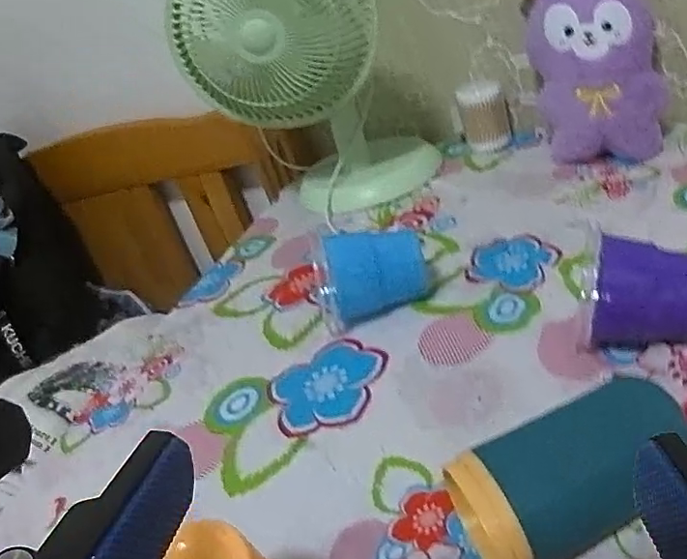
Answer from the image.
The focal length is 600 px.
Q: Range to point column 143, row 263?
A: ~41.8 inches
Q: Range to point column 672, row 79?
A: ~22.5 inches
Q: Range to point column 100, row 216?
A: ~40.5 inches
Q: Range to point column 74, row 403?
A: ~25.1 inches
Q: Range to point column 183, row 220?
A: ~39.2 inches
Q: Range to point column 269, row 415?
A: ~15.7 inches
